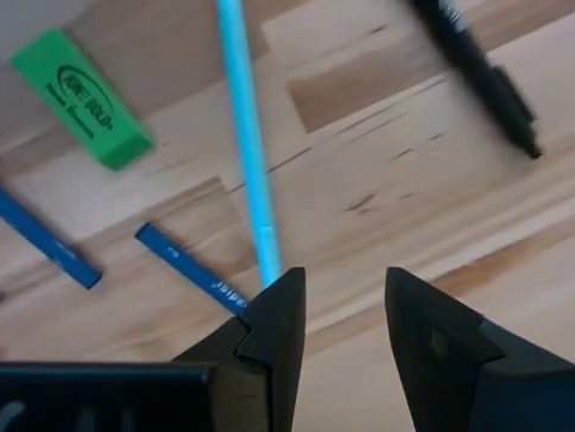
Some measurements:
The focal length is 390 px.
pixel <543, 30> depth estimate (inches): 6
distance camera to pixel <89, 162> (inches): 6
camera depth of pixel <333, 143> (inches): 6
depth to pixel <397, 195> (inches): 7
